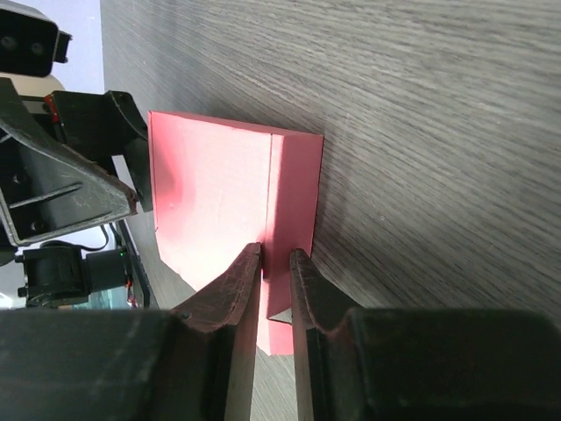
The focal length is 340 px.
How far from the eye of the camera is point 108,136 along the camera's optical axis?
10.45 inches

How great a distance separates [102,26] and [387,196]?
598mm

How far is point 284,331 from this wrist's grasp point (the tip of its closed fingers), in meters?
0.041

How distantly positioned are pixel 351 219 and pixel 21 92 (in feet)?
0.831

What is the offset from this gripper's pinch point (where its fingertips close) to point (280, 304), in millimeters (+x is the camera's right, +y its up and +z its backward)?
(2, -25, -6)

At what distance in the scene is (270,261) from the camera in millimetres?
144

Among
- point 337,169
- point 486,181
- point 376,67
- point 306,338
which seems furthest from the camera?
point 337,169

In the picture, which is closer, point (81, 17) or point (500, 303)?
point (500, 303)

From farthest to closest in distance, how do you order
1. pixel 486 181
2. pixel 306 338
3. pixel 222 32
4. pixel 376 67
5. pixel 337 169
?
pixel 222 32 → pixel 337 169 → pixel 376 67 → pixel 486 181 → pixel 306 338

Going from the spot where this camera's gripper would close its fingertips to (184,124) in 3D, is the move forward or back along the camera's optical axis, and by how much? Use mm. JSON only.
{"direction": "forward", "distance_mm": 32}

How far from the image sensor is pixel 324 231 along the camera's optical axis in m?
0.150

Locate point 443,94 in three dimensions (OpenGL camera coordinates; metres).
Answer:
(0.047, 0.033, -0.098)

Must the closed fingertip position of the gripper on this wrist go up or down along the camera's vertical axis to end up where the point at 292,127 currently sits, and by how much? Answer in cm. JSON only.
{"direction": "up", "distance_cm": 5.7}

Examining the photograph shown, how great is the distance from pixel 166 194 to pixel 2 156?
0.307 ft

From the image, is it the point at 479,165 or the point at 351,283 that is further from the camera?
the point at 351,283

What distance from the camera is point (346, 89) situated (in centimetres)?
13.0

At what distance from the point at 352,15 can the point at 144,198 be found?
0.668 ft

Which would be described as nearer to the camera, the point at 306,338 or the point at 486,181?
the point at 306,338

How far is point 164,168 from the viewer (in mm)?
212

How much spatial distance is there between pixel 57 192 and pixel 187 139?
0.280 ft

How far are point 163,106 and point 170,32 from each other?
66mm

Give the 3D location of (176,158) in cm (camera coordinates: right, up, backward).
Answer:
(-6.0, 3.0, -19.6)

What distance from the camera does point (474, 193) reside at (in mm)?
94

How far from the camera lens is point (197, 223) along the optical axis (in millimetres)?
189

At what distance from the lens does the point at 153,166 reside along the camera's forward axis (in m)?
0.225

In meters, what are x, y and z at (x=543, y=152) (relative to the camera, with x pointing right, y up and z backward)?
(0.062, 0.014, -0.080)

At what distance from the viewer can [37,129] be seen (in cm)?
19.6
